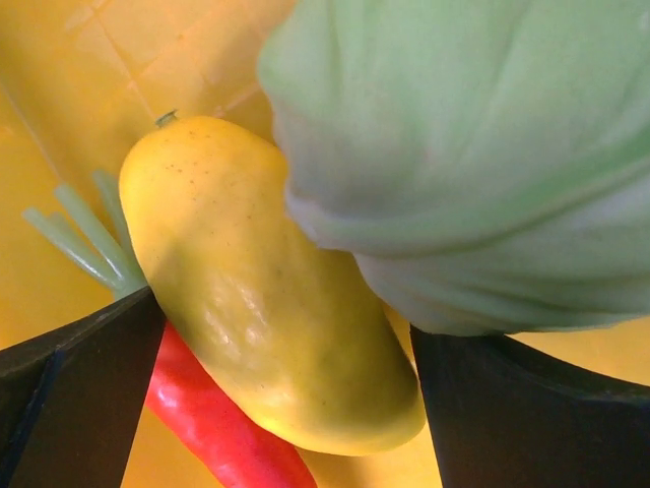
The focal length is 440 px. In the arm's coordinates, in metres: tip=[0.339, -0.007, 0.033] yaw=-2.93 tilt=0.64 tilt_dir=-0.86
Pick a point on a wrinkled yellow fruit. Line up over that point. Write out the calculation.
Wrinkled yellow fruit: pixel (273, 309)
Where the gripper would land: (284, 297)
Error right in the image ≈ 0.010 m, ignoring height (the point only appears left of the landing spot because of the viewpoint)
Error up in the image ≈ 0.011 m, ignoring height (the point only appears below the landing spot because of the viewpoint)
Image right, in the arm's axes = (cos(yaw), sin(yaw)) = (cos(-2.93), sin(-2.93)) = (-0.978, -0.210)
Image up, in the arm's axes = (-sin(yaw), cos(yaw)) = (0.210, -0.978)
Move = error right × image right + error up × image up = 0.010 × (-0.978, -0.210) + 0.011 × (0.210, -0.978) = (-0.007, -0.013) m
Goal = tip + move = (0.339, -0.007) + (-0.007, -0.013) = (0.332, -0.020) m
Length of the move = √((-0.007)² + (-0.013)²) = 0.015 m
Already lined up (within 0.02 m)? 0.015 < 0.02, so yes
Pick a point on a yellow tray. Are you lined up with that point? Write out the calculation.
Yellow tray: pixel (16, 88)
Where the gripper would land: (284, 297)
Error right in the image ≈ -0.124 m
Error up in the image ≈ 0.069 m
Image right, in the arm's axes = (cos(yaw), sin(yaw)) = (cos(-2.93), sin(-2.93)) = (-0.978, -0.210)
Image up, in the arm's axes = (-sin(yaw), cos(yaw)) = (0.210, -0.978)
Move = error right × image right + error up × image up = -0.124 × (-0.978, -0.210) + 0.069 × (0.210, -0.978) = (0.136, -0.041) m
Goal = tip + move = (0.339, -0.007) + (0.136, -0.041) = (0.475, -0.048) m
Length of the move = √(0.136² + (-0.041)²) = 0.142 m
Lined up (within 0.02 m)? 0.142 ≥ 0.02, so no
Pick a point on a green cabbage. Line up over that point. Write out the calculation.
Green cabbage: pixel (498, 129)
Where the gripper would land: (284, 297)
Error right in the image ≈ 0.057 m
Error up in the image ≈ 0.059 m
Image right, in the arm's axes = (cos(yaw), sin(yaw)) = (cos(-2.93), sin(-2.93)) = (-0.978, -0.210)
Image up, in the arm's axes = (-sin(yaw), cos(yaw)) = (0.210, -0.978)
Move = error right × image right + error up × image up = 0.057 × (-0.978, -0.210) + 0.059 × (0.210, -0.978) = (-0.043, -0.070) m
Goal = tip + move = (0.339, -0.007) + (-0.043, -0.070) = (0.296, -0.077) m
Length of the move = √((-0.043)² + (-0.070)²) = 0.082 m
Already lined up (within 0.02 m)? 0.082 ≥ 0.02, so no
